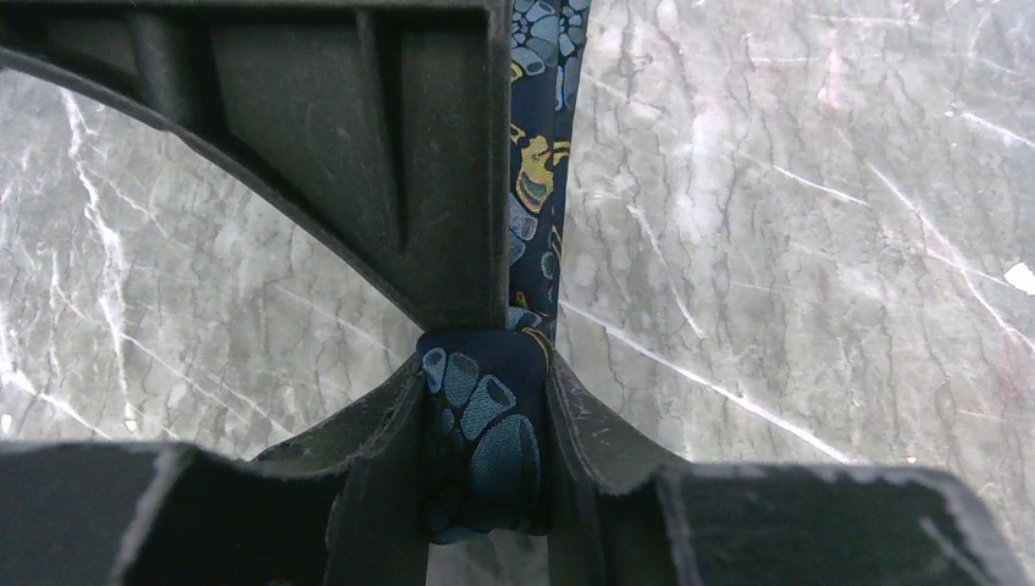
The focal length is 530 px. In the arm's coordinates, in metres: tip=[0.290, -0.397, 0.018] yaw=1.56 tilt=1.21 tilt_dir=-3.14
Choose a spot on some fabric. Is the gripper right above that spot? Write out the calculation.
Fabric: pixel (486, 365)
Going straight down, the gripper lands at: (494, 358)
Error right in the image ≈ 0.000 m
Error up in the image ≈ -0.009 m
Image right, in the arm's axes = (cos(yaw), sin(yaw)) = (cos(1.56), sin(1.56)) = (0.011, 1.000)
Image up, in the arm's axes = (-sin(yaw), cos(yaw)) = (-1.000, 0.011)
Move = error right × image right + error up × image up = 0.000 × (0.011, 1.000) + (-0.009) × (-1.000, 0.011) = (0.009, 0.000) m
New position = tip + move = (0.290, -0.397) + (0.009, 0.000) = (0.299, -0.397) m
Length of the move = √(0.009² + 0.000²) = 0.009 m
Lined up (within 0.02 m)? 0.009 < 0.02, so yes
